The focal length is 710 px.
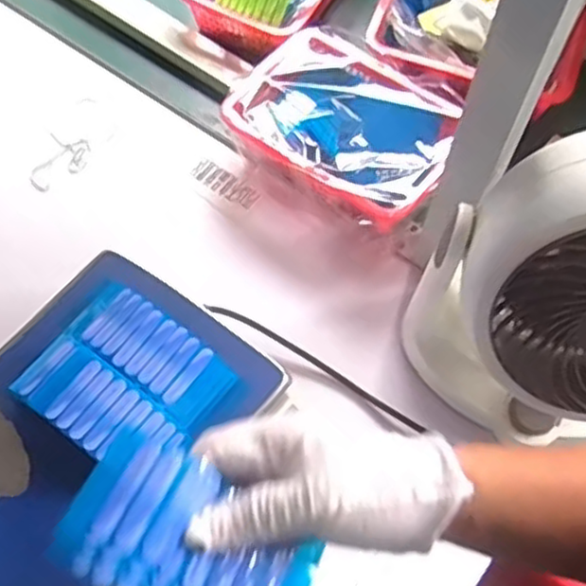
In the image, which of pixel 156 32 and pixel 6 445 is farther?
pixel 156 32

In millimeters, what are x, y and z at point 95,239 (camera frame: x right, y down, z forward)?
(-206, -54, 750)

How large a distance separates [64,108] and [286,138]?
27.1cm

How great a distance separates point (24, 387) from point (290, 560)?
26.6 centimetres

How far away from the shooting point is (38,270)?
2.394 feet

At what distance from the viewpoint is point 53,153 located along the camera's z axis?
2.600 feet

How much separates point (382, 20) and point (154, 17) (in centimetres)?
26.6

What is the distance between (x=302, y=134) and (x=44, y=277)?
11.79 inches

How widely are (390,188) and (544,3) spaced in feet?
0.636

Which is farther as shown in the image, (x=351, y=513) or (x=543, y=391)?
(x=543, y=391)

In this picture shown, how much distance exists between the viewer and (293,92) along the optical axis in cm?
76.3

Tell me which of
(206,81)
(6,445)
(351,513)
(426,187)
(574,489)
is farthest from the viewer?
(206,81)

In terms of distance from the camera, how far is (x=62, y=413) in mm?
484

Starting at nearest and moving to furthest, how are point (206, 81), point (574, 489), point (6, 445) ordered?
1. point (574, 489)
2. point (6, 445)
3. point (206, 81)

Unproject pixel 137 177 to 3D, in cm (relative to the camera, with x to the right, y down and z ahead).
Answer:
(-16.8, -12.2, 78.5)

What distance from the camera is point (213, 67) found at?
831mm

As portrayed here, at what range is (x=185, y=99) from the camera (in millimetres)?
832

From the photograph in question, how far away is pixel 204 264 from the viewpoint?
2.411ft

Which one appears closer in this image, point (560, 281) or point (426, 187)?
point (560, 281)

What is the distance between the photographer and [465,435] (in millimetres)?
647

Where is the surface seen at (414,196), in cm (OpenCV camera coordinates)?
(11.3, -8.7, 67.0)

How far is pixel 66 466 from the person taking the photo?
20.18 inches

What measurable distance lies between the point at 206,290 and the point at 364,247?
0.166 metres
